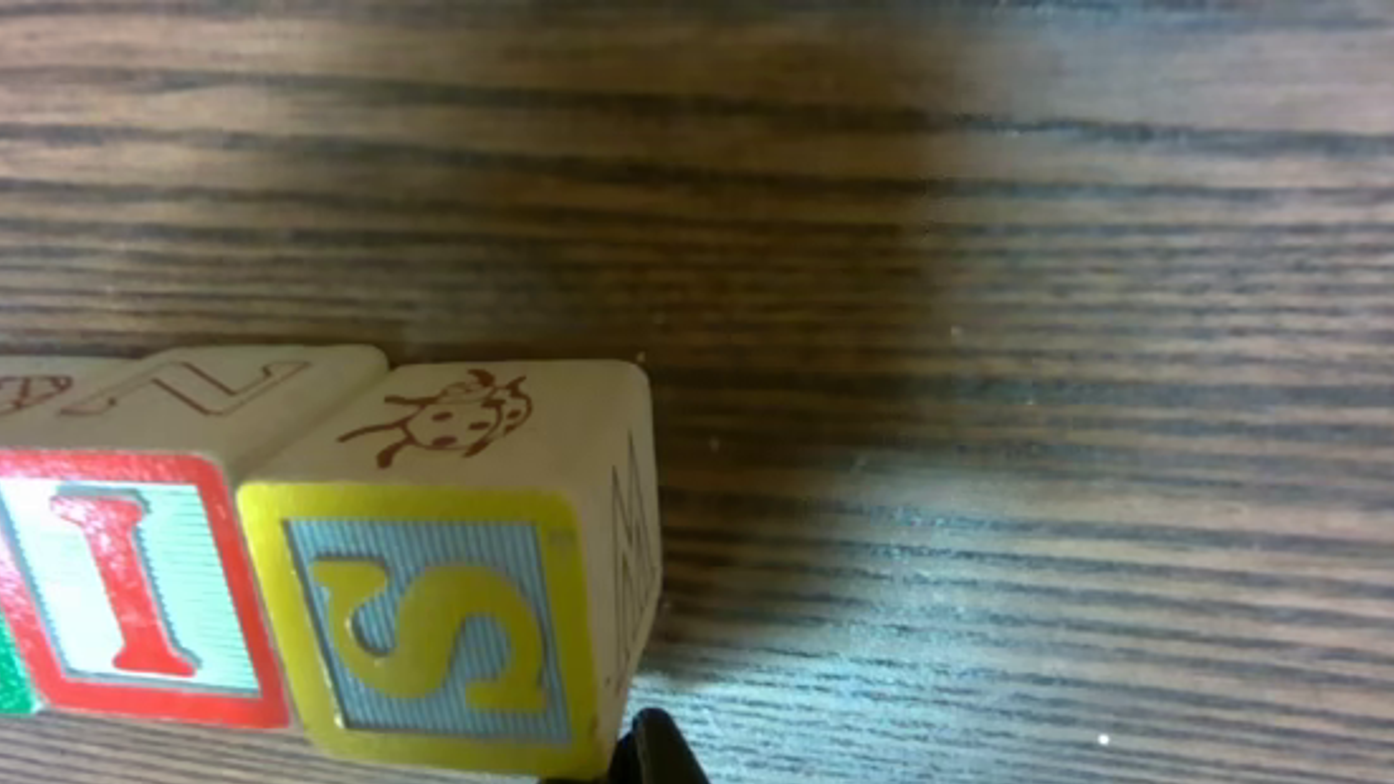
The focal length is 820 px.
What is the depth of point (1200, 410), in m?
0.078
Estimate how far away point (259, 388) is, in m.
0.082
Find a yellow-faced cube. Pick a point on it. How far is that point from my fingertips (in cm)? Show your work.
Where the fingertips would meet: pixel (618, 753), depth ≈ 9.5 cm
Yellow-faced cube: pixel (456, 517), depth ≈ 6.5 cm
Forward = object depth - fingertip depth = 6.5 - 9.5 = -3.0 cm
Right of the fingertips ≈ -1.3 cm
Down from the fingertips ≈ -3.0 cm
Straight-line distance = √(forward² + right² + down²) = √((-3.0)² + (-1.3)² + (-3.0)²) = 4.4 cm
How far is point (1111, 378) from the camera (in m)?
0.079
